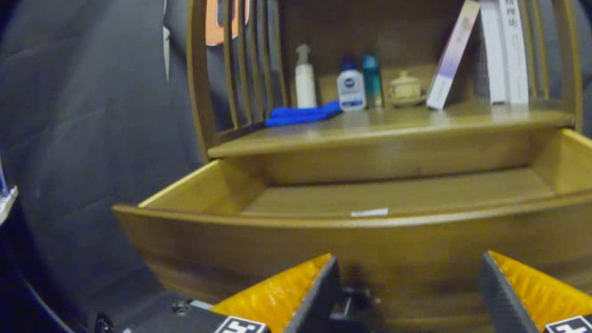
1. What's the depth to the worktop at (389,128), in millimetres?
It's roughly 359 mm from the lens.
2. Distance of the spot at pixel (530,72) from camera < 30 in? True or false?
true
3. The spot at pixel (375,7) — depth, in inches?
Approximately 22.7 in.
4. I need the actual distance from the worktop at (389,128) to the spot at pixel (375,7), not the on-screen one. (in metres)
Just about 0.439 m.
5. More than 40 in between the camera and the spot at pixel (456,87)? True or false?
false
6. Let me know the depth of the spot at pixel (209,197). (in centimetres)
That's 41.5 cm.
